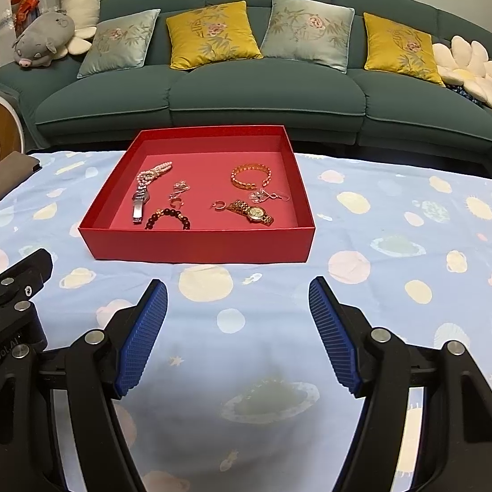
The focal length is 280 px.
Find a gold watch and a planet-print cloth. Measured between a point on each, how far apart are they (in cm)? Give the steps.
Gold watch: at (254, 214), depth: about 32.6 cm
Planet-print cloth: at (239, 408), depth: about 16.8 cm
Difference across the image: about 14.5 cm
Depth difference = 32.6 - 16.8 = 15.8 cm
Total distance = sqrt(difference across the image^2 + depth difference^2) = sqrt(14.5^2 + 15.8^2) = 21.4 cm
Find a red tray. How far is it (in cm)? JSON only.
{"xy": [204, 156], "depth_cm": 45.0}
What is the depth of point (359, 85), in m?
0.90
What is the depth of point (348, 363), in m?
0.07
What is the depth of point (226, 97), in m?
0.89
